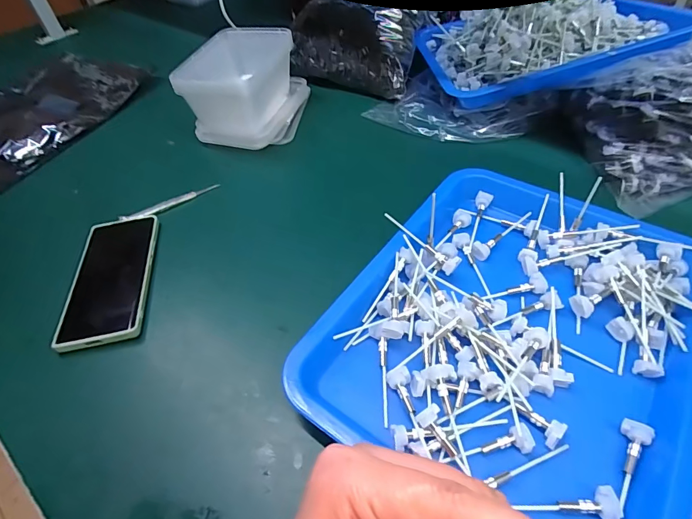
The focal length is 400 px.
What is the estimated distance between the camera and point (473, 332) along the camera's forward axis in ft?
1.056

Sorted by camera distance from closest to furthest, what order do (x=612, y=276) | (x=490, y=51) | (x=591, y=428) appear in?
1. (x=591, y=428)
2. (x=612, y=276)
3. (x=490, y=51)

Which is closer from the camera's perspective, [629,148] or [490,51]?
[629,148]

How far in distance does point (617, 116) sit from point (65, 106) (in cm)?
82.8

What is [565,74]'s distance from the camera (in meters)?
0.491

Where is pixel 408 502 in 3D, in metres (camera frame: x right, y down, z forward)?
(0.020, 0.077, 0.126)

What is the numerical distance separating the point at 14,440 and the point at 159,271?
0.571ft

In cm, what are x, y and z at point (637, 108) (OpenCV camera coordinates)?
(32.1, -16.6, 43.8)

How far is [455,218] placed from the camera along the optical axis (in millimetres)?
422

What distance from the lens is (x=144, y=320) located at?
14.41 inches

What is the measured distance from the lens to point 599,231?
381 mm

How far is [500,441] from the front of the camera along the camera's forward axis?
276mm

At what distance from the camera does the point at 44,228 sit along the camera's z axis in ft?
1.403

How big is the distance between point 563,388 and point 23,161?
0.664 meters

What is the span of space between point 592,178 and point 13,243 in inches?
24.74

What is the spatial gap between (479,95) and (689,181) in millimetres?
252

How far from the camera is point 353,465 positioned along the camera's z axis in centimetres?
13.7

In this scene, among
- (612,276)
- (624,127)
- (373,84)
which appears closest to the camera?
(612,276)

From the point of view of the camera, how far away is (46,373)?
33.5cm

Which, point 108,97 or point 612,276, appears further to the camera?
point 108,97

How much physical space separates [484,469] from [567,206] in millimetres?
268

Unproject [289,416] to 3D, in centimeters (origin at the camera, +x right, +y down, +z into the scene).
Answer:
(-4.4, 12.2, 31.0)

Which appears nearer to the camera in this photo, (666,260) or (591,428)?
(591,428)
